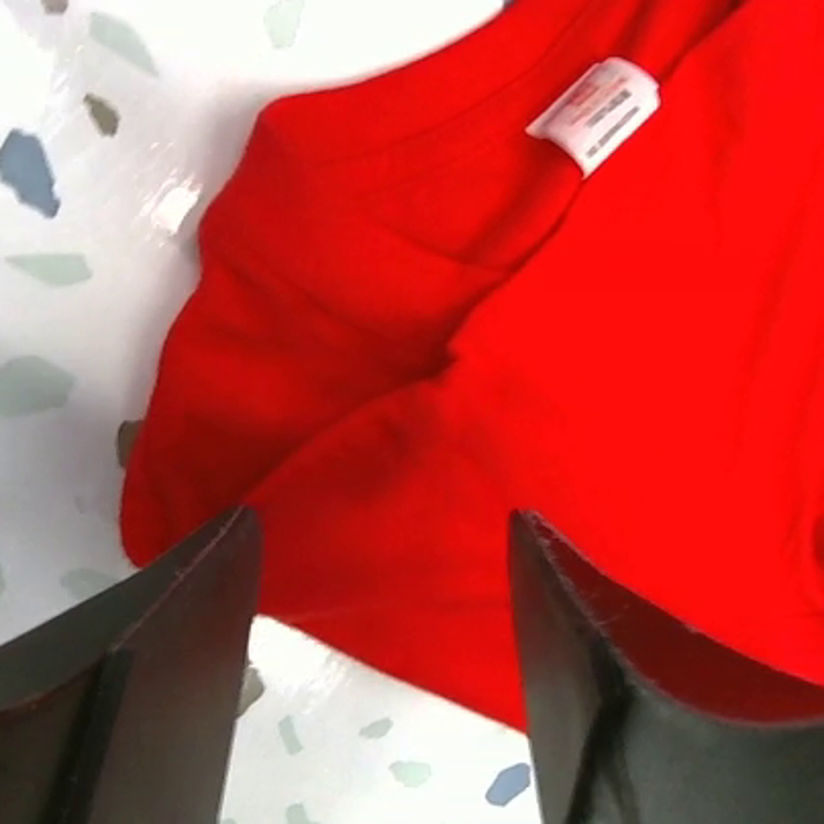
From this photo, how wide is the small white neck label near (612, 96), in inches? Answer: 1.0 in.
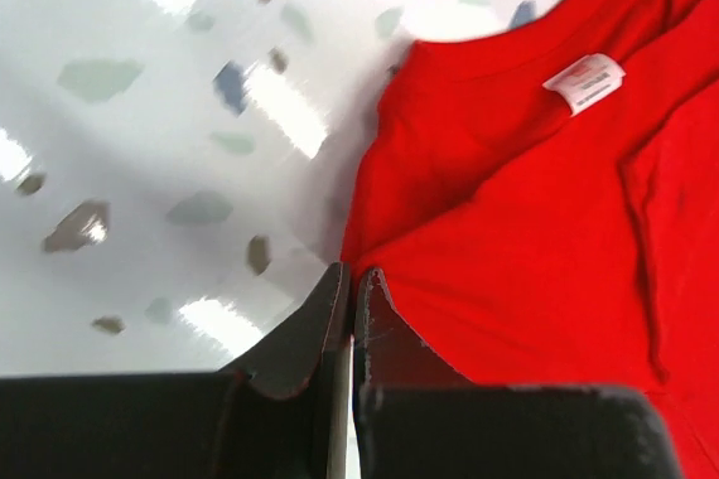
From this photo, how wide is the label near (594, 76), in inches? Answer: 0.8 in.
